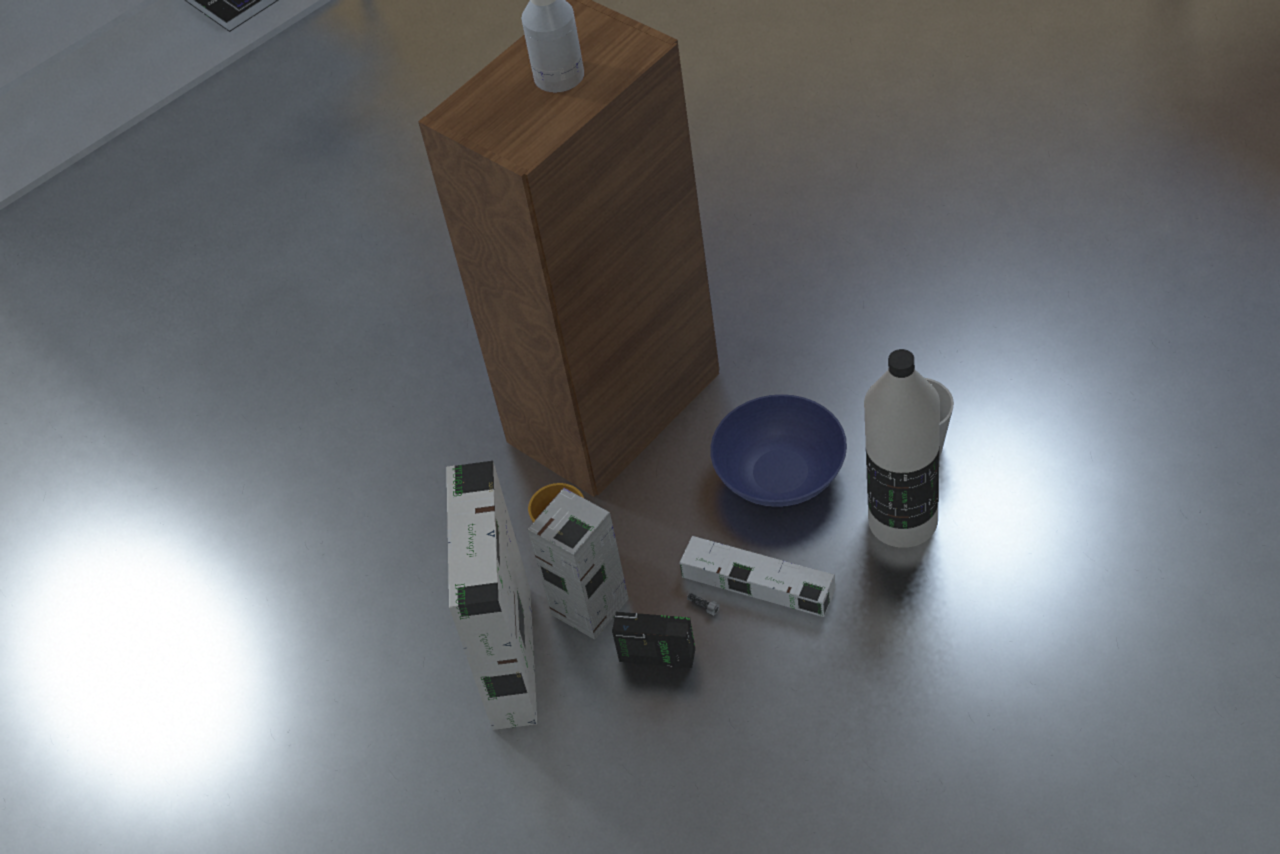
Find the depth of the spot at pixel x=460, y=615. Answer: The spot at pixel x=460, y=615 sits about 2.1 m away.
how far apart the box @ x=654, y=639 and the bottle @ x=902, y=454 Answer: Roughly 0.4 m.
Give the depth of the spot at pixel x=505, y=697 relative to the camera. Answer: The spot at pixel x=505, y=697 sits about 2.2 m away.
